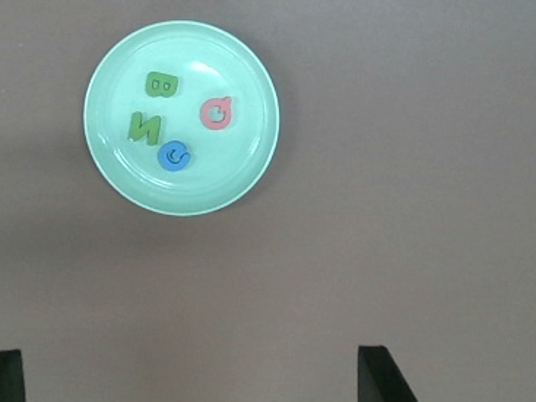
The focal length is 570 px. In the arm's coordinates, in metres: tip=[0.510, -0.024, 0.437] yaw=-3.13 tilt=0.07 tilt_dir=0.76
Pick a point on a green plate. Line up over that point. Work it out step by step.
Green plate: pixel (181, 120)
Spot straight below the gripper: (234, 141)
Error right in the image ≈ -0.055 m
Error up in the image ≈ 0.022 m
Image right, in the arm's axes = (cos(yaw), sin(yaw)) = (cos(-3.13), sin(-3.13)) = (-1.000, -0.012)
Image up, in the arm's axes = (-sin(yaw), cos(yaw)) = (0.012, -1.000)
Move = error right × image right + error up × image up = -0.055 × (-1.000, -0.012) + 0.022 × (0.012, -1.000) = (0.055, -0.021) m
Goal = tip + move = (0.510, -0.024) + (0.055, -0.021) = (0.565, -0.045) m
Length of the move = √(0.055² + (-0.021)²) = 0.059 m
Lined up already (within 0.02 m)? 0.059 ≥ 0.02, so no
